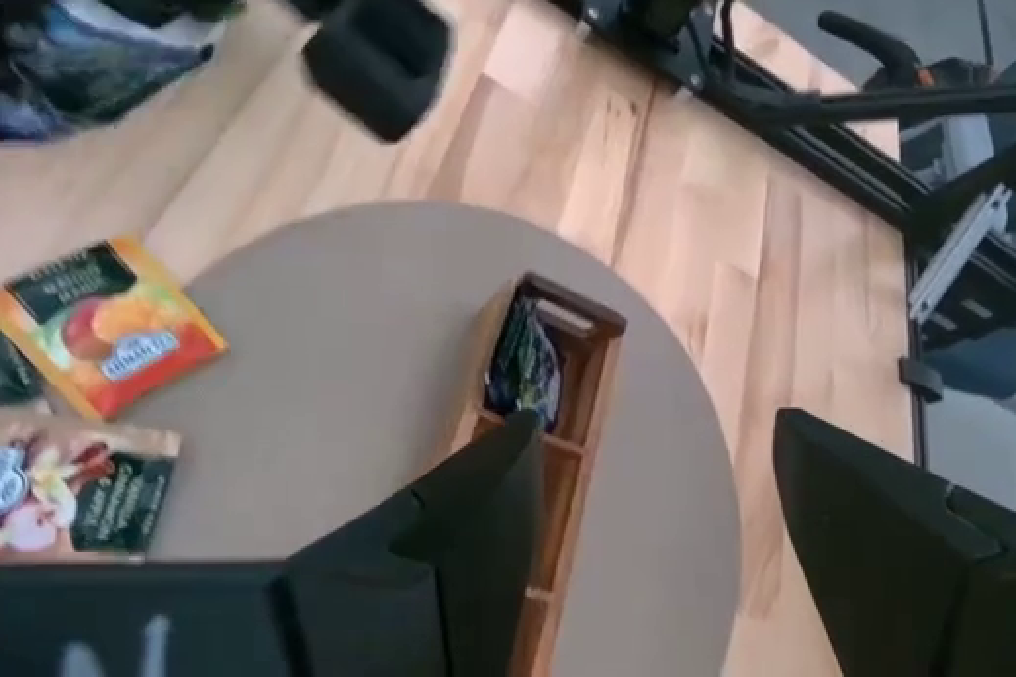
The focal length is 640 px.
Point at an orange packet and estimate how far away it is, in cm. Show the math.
Position in the image: (96, 314)
Edge pixels: (52, 262), (154, 385)
Size in the image = sqrt((154 - 52)**2 + (385 - 262)**2) = 160 px
Actual size ~ 7.6 cm
Distance = focal length * actual size / size in the image = 640 * 7.6 / 160 = 30.4 cm
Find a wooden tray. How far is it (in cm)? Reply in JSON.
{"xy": [584, 325], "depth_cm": 38.8}
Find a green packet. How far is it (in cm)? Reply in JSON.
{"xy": [71, 482], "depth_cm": 27.1}
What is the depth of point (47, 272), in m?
0.296
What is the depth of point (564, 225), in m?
0.465
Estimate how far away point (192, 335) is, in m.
0.314
